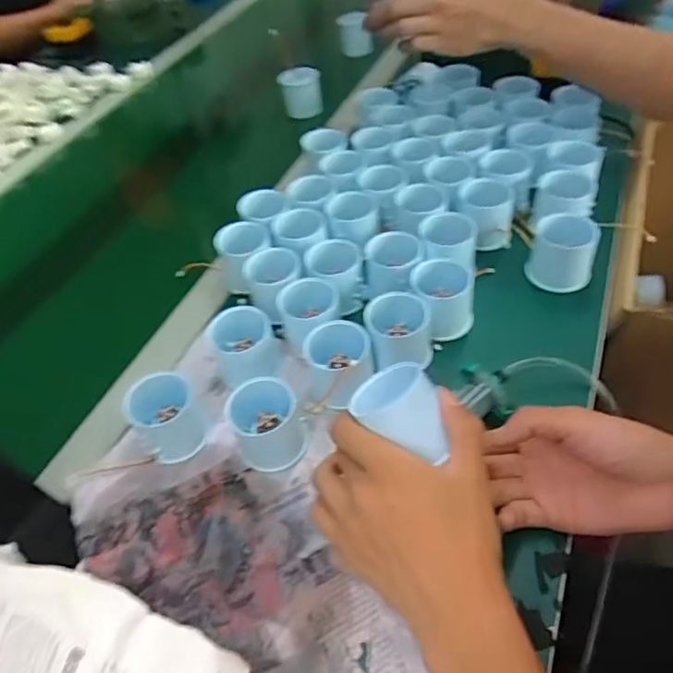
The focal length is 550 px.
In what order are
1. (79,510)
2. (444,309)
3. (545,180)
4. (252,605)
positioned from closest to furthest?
1. (252,605)
2. (79,510)
3. (444,309)
4. (545,180)

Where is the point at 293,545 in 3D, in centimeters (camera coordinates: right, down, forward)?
(-2.9, 14.3, 37.5)

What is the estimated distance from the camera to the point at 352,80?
96.9 cm

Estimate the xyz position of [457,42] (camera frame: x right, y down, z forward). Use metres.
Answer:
(0.132, -0.323, 0.602)

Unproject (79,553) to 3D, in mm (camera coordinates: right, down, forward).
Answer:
(-176, 148, 374)

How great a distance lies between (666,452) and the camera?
1.054 ft

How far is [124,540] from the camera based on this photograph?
380mm

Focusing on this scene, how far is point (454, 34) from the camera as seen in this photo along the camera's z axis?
0.594 m

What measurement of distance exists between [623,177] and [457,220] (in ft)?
0.871

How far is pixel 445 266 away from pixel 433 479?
0.231 meters

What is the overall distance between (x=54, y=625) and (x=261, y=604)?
0.125m

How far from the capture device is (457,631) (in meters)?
0.273

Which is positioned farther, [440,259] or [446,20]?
[446,20]

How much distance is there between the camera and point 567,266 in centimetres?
49.3

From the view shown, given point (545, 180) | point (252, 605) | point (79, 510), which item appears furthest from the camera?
point (545, 180)

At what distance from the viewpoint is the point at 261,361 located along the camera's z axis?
48.6 centimetres

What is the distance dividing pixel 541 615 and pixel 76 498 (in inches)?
12.73

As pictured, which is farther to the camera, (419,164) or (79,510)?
(419,164)

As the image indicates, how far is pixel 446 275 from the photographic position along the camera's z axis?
1.591 ft

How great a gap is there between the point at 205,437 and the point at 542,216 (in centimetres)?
36.1

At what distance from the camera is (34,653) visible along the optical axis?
0.868ft

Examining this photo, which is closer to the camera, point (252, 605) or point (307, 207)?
point (252, 605)

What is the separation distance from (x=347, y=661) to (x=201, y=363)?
10.65 inches
